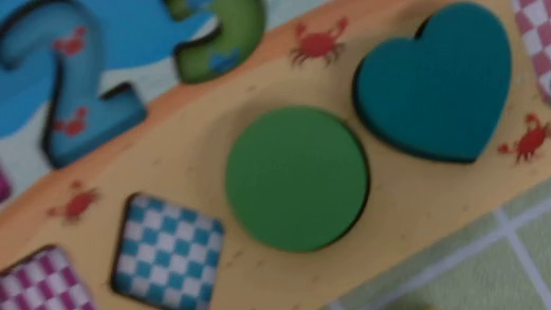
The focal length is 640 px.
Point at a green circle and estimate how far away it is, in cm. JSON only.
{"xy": [297, 170], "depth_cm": 14.9}
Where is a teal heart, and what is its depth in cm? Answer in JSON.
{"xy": [430, 91], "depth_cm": 14.9}
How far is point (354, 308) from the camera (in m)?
0.16
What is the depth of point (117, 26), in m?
0.16
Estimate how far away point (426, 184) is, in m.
0.15
